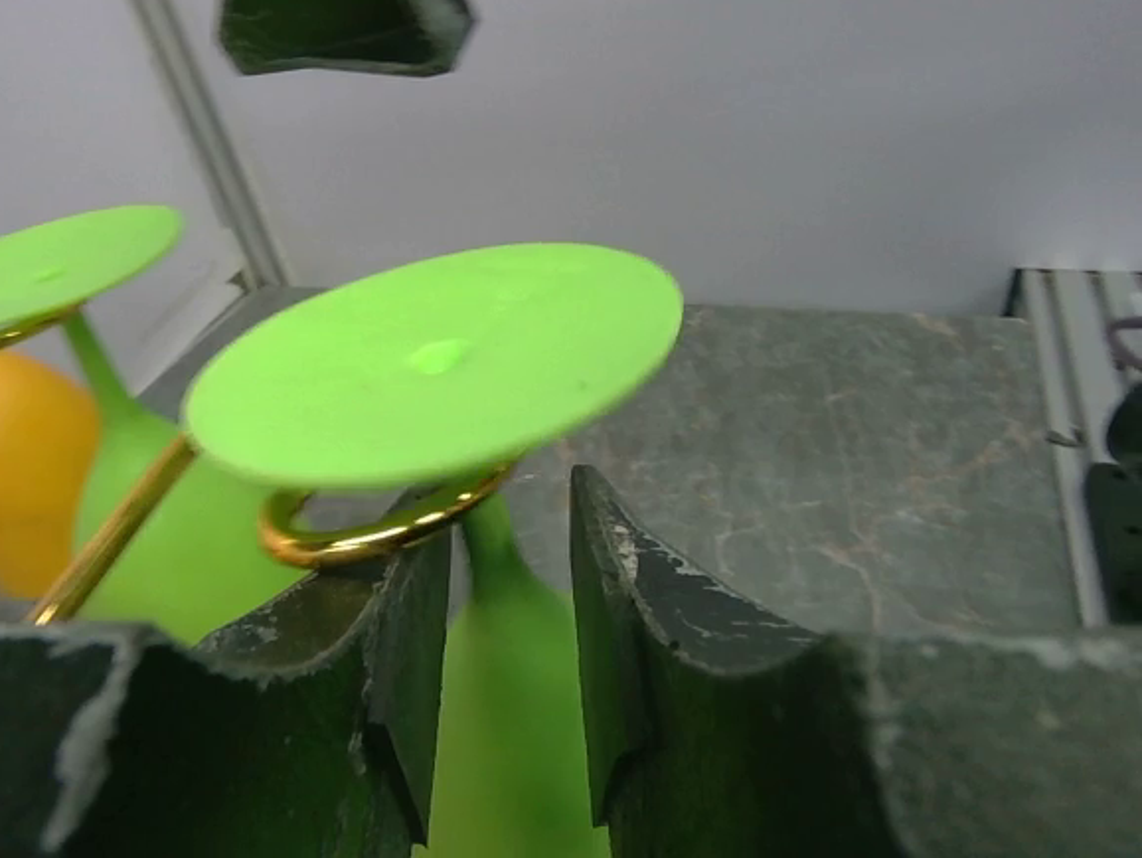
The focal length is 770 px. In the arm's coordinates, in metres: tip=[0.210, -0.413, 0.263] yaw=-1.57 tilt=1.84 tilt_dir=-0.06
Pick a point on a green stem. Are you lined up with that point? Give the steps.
Green stem: pixel (103, 382)
Spot straight below the gripper: (509, 481)
Offset right in the image ≈ -0.124 m
Offset up in the image ≈ 0.076 m
Image right, in the arm's axes = (cos(yaw), sin(yaw)) = (cos(-1.57), sin(-1.57)) = (0.001, -1.000)
Image up, in the arm's axes = (-sin(yaw), cos(yaw)) = (1.000, 0.001)
Move = offset right × image right + offset up × image up = -0.124 × (0.001, -1.000) + 0.076 × (1.000, 0.001) = (0.076, 0.124) m
Target = tip + move = (0.210, -0.413) + (0.076, 0.124) = (0.286, -0.289) m
Distance to move = √(0.076² + 0.124²) = 0.145 m
Lined up (within 0.02 m)? 0.145 ≥ 0.02, so no
